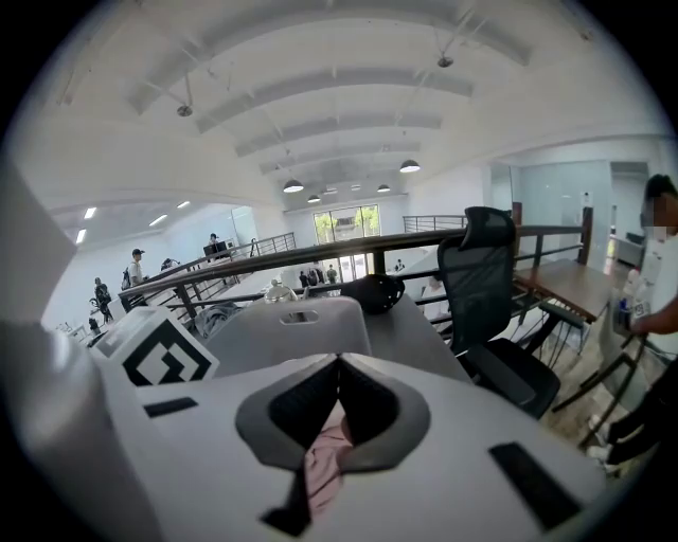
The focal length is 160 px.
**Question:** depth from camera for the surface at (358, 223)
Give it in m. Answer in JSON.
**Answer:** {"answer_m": 6.57}

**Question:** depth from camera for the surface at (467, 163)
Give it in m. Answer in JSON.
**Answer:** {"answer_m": 2.76}

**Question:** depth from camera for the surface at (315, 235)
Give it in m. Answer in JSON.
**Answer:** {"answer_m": 6.73}

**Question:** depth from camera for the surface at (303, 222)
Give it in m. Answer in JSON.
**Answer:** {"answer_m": 6.57}

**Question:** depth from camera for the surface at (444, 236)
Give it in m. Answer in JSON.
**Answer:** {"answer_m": 0.75}

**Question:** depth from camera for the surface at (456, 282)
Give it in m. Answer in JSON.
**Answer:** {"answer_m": 0.56}

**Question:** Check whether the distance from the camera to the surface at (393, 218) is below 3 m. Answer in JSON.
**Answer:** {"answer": false}

